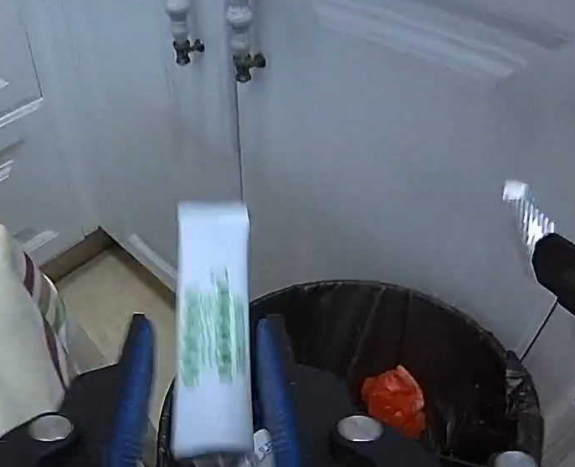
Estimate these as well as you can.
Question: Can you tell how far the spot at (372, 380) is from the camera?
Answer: 15.2 in

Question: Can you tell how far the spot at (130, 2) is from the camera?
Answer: 19.9 in

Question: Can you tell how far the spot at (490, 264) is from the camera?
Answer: 15.1 in

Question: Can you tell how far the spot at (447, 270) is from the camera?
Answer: 16.6 in

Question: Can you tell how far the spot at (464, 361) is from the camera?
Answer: 15.7 in

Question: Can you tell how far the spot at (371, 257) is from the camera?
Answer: 18.8 in

